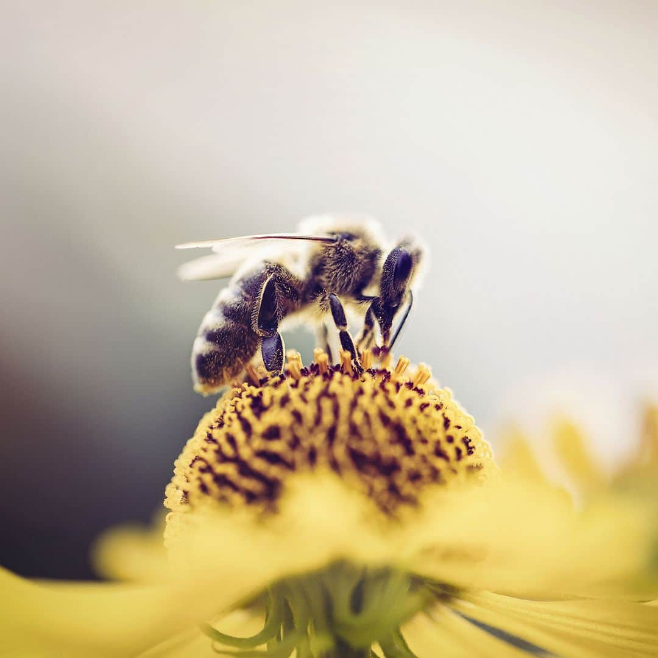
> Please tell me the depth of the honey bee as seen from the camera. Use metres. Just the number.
0.067
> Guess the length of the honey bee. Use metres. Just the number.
0.012
